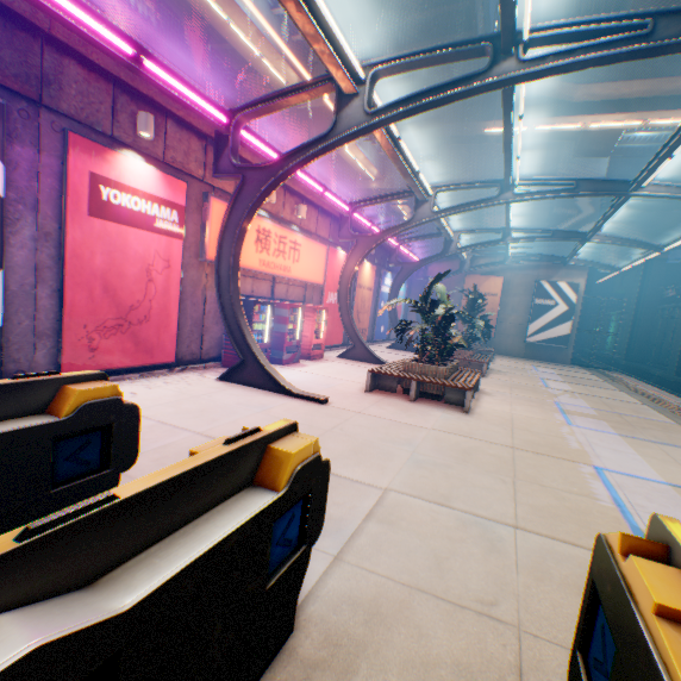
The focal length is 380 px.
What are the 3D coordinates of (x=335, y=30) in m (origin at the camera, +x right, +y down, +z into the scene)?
(-0.08, -5.02, 6.37)

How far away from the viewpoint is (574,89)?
17.3 metres

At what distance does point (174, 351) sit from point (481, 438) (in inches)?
290

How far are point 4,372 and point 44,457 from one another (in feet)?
16.5

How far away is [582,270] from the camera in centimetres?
2574

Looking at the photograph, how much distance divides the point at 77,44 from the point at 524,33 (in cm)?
742

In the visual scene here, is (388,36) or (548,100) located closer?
(388,36)

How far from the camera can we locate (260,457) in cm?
221

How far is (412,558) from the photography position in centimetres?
338

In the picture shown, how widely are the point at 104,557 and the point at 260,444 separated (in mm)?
922

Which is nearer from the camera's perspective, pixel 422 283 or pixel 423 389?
pixel 423 389

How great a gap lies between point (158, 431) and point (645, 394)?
18950 mm

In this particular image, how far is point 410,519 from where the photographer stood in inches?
159

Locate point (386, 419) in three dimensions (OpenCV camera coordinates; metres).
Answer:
(0.95, 1.63, 7.71)

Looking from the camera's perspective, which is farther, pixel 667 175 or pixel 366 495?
pixel 667 175

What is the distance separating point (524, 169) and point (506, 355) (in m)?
13.2

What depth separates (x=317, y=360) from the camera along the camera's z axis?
48.0 feet

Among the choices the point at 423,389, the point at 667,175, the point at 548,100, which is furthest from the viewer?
the point at 667,175

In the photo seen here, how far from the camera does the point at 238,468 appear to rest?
6.67ft

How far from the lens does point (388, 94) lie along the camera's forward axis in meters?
20.4

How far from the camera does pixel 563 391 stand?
46.4 ft

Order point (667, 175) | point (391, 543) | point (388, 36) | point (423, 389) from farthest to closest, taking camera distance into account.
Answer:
point (667, 175) > point (388, 36) > point (423, 389) > point (391, 543)

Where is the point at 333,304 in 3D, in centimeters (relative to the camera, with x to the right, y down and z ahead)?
(-27, -164, 1753)
